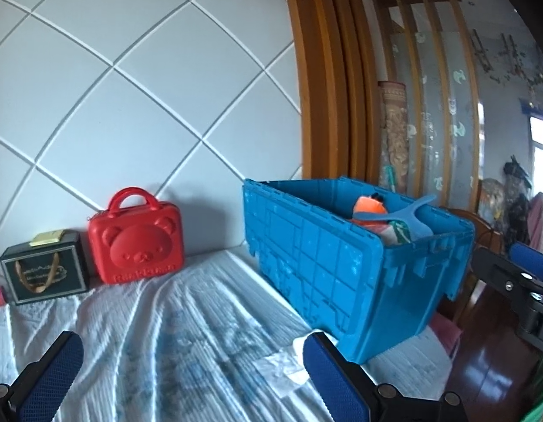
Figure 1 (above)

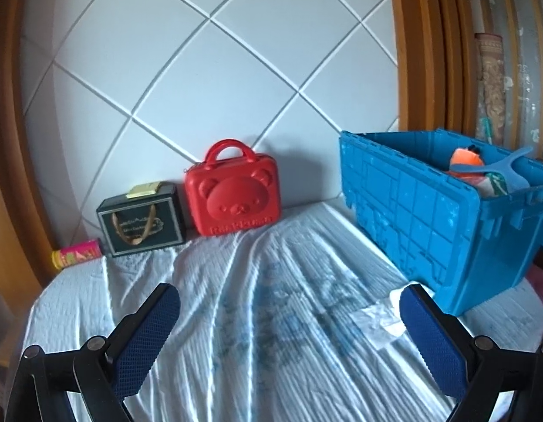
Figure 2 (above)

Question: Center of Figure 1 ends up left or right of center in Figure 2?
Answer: Right.

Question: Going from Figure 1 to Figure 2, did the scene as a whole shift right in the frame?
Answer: Yes.

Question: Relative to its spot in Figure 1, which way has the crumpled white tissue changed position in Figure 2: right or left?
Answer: Right.

